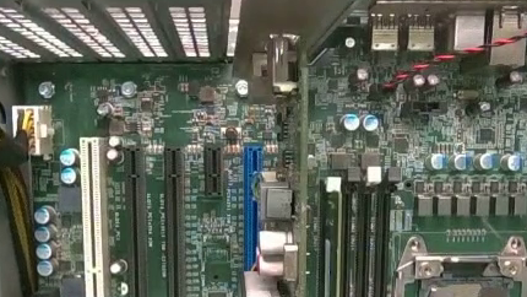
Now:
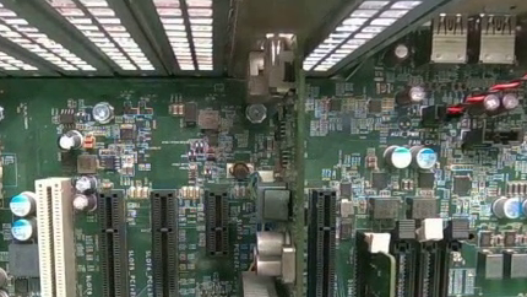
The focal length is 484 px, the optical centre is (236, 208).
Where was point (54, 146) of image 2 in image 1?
[92, 114]
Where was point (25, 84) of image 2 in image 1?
[70, 67]
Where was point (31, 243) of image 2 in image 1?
[74, 186]
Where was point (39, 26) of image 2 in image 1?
[96, 24]
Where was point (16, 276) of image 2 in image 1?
[62, 213]
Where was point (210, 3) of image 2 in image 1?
[202, 9]
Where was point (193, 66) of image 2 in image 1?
[195, 54]
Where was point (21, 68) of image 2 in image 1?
[71, 55]
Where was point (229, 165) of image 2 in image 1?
[223, 128]
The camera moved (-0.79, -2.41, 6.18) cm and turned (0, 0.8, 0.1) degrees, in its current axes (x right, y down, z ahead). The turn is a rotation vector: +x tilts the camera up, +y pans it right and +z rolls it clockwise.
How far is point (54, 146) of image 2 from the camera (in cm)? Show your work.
Same point in image 1: (92, 114)
Lens distortion: small
With the camera's turn undone = (92, 114) rotated by (0, -0.8, -0.1) degrees = (84, 114)
Parallax in y = 114 - 146 = -32 px
Pixels from centre = 114 - 208 = -94 px
Depth = (focal length · move down - pixels from centre · move ahead) / parallax = (484 · (-2.41) - (-94) · 6.18) / (-32) = (-1166.44 - (-580.92)) / (-32) = -585.52 / (-32) = 18.3 cm
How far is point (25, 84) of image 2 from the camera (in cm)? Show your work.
Same point in image 1: (70, 67)
Lens distortion: small
With the camera's turn undone = (70, 67) rotated by (0, -0.8, -0.1) degrees = (62, 67)
Parallax in x = 62 - 25 = 37 px
Pixels from centre = 62 - 236 = -174 px
Depth = (focal length · move right - pixels from centre · move ahead) / parallax = (484 · (-0.79) - (-174) · 6.18) / 37 = (-382.36 - (-1075.32)) / 37 = 692.96 / 37 = 18.7 cm
